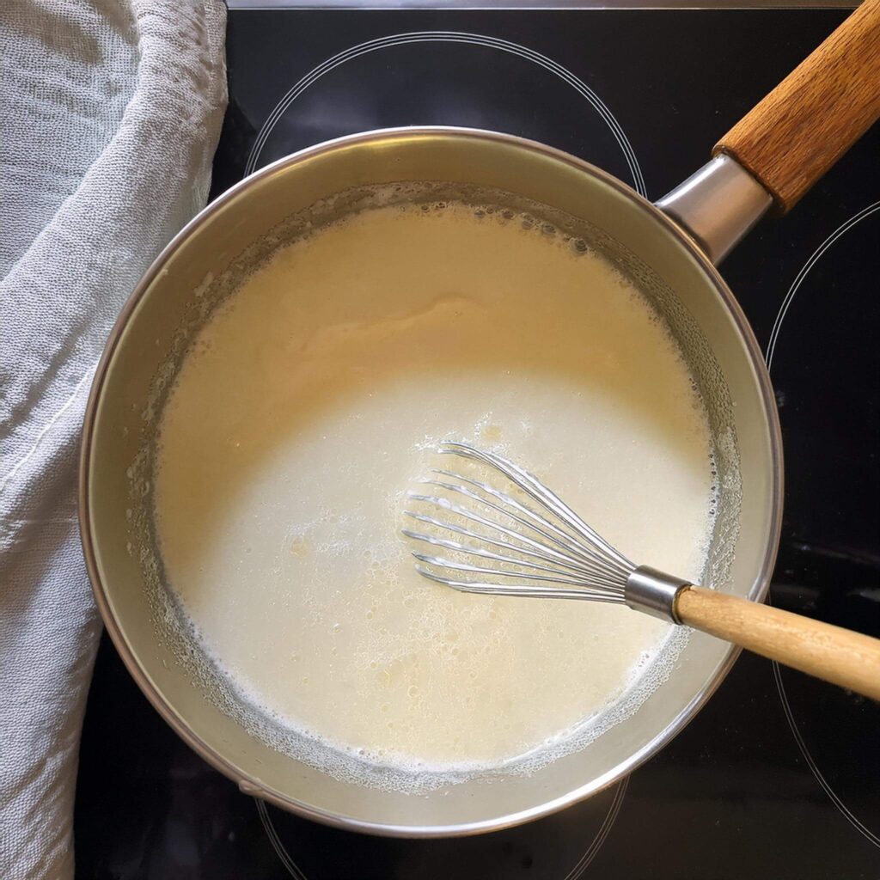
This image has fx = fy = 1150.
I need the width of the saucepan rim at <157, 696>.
Somewhere near 20.0 cm.
